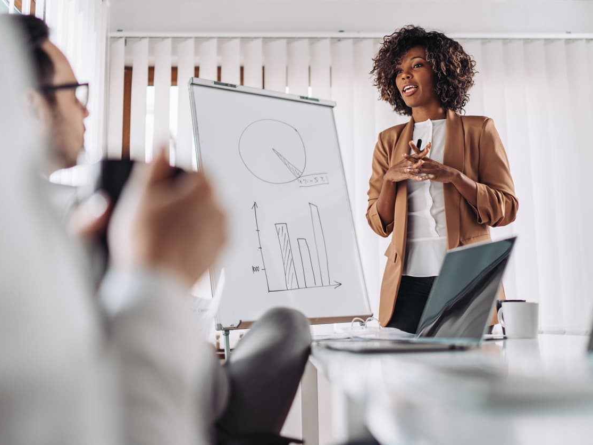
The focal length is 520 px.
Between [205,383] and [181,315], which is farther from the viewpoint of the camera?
[205,383]

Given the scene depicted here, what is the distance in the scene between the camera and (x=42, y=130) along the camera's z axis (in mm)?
474

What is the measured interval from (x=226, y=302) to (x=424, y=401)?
146cm

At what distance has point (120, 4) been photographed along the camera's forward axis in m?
3.15

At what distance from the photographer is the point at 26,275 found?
20cm

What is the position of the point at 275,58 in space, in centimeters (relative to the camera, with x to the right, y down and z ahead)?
(-13, -98, 314)

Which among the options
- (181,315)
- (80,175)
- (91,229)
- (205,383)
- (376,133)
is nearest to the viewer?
(181,315)

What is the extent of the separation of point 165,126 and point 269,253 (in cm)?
144

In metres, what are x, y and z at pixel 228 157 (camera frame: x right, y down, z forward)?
(-0.26, -0.25, 1.99)

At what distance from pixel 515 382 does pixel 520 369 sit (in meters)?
0.13

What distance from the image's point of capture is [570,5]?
3.33 m

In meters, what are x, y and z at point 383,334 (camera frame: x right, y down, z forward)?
(0.20, 0.26, 1.20)

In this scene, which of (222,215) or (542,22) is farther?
(542,22)

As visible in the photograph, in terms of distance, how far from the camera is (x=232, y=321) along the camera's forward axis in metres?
1.74

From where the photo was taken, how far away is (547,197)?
3.09m

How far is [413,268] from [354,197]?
4.38ft

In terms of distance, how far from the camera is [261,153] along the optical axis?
2.06 metres

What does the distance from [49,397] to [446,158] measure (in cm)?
173

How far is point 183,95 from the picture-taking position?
10.0ft

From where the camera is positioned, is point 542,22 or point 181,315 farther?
point 542,22

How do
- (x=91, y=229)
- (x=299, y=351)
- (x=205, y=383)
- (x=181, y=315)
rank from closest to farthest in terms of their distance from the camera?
(x=181, y=315) < (x=91, y=229) < (x=205, y=383) < (x=299, y=351)

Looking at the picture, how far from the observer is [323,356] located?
736mm

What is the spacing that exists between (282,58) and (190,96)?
4.14 feet
